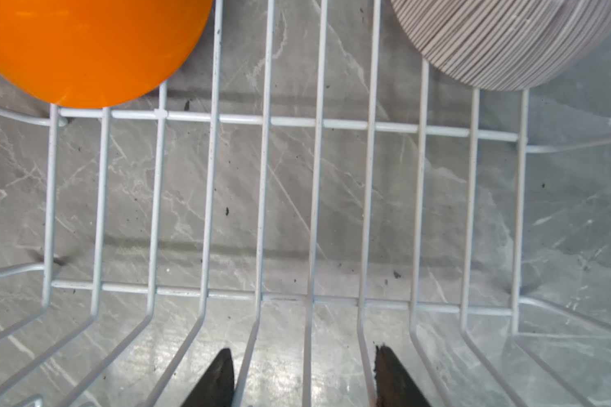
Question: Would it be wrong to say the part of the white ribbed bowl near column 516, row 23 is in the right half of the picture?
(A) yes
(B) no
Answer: B

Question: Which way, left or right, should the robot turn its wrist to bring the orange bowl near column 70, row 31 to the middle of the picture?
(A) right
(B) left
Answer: B

